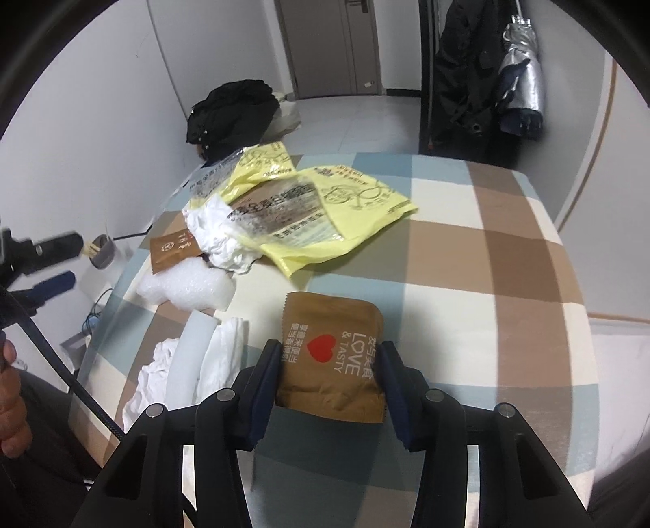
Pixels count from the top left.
Input: How far away does the brown snack wrapper @ (330, 336) sit from the point where this was shot?
a. 16.8 centimetres b. 7.5 centimetres c. 11.2 centimetres
Output: c
Input: How wide is the brown snack wrapper @ (330, 336), so I know how far to open the claw?
a. 2.2 centimetres b. 1.2 centimetres c. 4.0 centimetres d. 0.7 centimetres
Output: c
